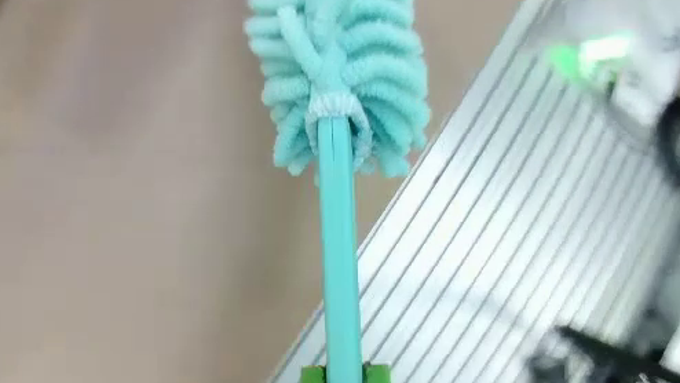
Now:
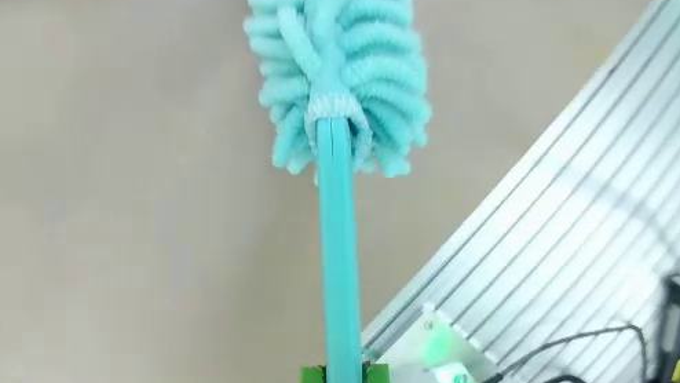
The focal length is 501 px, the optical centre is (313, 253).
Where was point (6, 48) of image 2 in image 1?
out of view
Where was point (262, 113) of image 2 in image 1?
[83, 306]
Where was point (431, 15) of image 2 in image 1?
[212, 199]
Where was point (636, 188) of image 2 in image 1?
[479, 286]
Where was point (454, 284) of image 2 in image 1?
out of view
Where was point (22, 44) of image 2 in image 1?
out of view
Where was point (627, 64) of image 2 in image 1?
[453, 171]
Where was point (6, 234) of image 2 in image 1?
out of view
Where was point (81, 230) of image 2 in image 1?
out of view
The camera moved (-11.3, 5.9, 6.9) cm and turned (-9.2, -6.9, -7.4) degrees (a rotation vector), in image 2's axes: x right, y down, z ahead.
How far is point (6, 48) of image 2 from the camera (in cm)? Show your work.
Match in image 1: out of view, so can't triangulate
Depth by eye ~ 32.8 cm
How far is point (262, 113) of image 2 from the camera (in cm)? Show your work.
Match in image 1: (83, 306)
Lens distortion: too large to triangulate
Depth by eye ~ 35.7 cm
